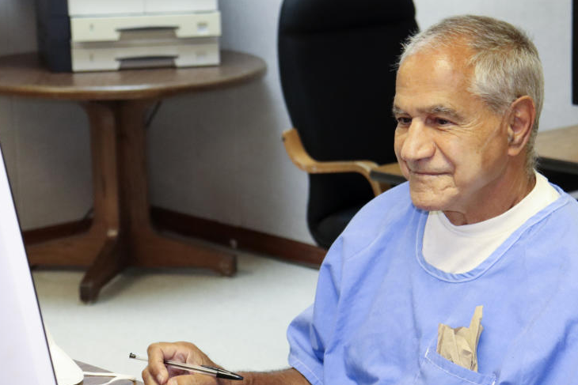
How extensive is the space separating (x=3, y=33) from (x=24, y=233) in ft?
2.61

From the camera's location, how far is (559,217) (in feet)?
3.78

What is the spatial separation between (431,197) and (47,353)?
551 millimetres

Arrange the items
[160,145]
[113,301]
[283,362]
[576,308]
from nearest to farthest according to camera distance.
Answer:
[576,308] < [283,362] < [113,301] < [160,145]

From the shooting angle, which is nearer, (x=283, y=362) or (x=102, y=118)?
(x=283, y=362)

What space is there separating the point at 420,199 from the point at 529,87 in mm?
183

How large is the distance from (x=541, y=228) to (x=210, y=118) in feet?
10.3

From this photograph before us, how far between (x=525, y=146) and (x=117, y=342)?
6.93 feet

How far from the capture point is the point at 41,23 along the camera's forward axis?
3713 millimetres

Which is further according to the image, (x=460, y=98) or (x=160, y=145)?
(x=160, y=145)

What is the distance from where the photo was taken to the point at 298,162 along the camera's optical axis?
108 inches

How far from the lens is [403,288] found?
1.26 m

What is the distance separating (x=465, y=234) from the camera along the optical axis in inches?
47.9

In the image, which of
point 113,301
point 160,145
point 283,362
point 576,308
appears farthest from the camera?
point 160,145

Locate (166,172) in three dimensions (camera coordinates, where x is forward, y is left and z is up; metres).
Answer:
(4.46, 0.53, 0.09)

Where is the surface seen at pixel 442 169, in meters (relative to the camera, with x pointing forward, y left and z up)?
(1.20, -0.18, 0.03)

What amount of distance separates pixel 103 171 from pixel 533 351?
9.24ft

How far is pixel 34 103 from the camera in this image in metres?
4.14

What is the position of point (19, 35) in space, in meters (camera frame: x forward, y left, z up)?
(4.09, 1.07, 0.62)

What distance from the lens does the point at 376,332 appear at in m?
1.26

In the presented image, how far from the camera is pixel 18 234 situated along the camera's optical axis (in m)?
0.76

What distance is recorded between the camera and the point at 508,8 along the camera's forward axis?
10.3 ft

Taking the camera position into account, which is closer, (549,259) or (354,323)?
(549,259)
